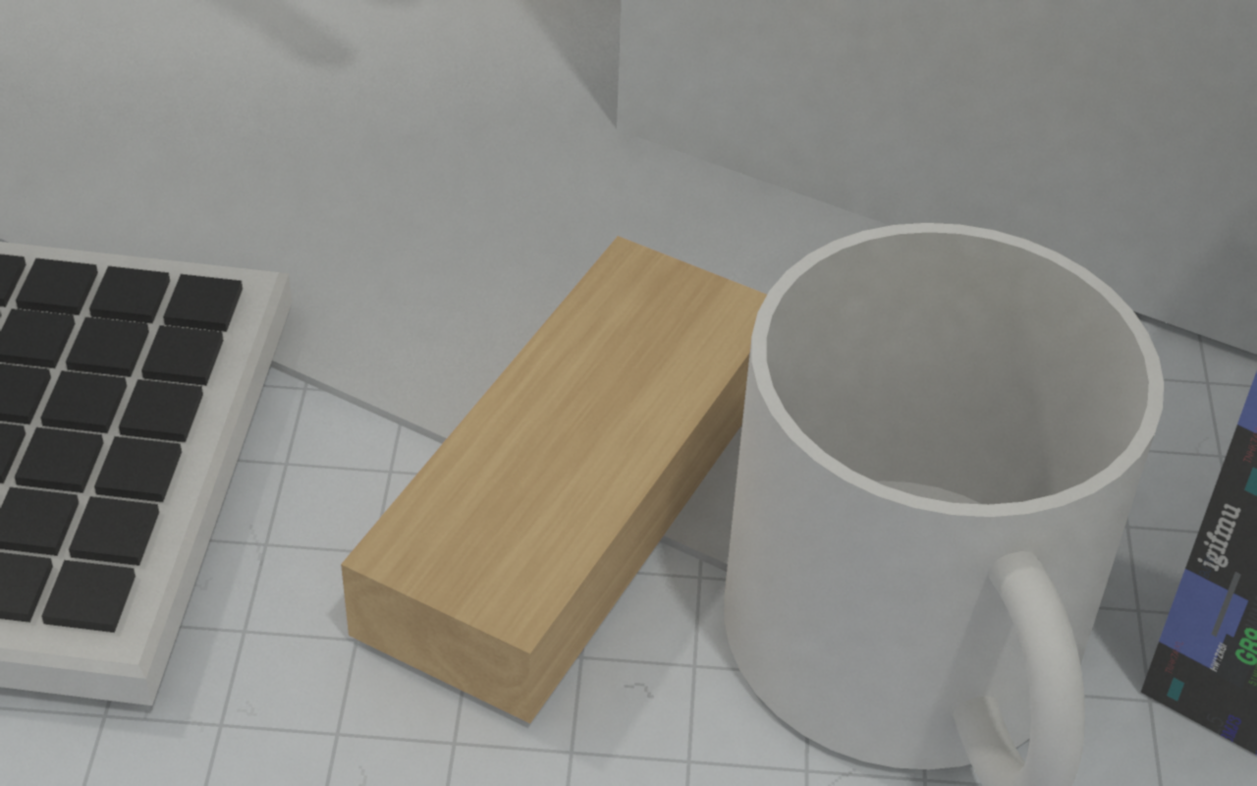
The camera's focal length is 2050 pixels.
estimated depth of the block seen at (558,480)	47 centimeters.
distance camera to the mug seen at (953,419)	48 centimeters.
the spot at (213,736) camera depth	45 centimeters.
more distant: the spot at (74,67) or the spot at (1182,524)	The spot at (74,67).
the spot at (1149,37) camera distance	50 centimeters.
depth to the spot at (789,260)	56 centimeters.
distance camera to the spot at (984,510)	39 centimeters.
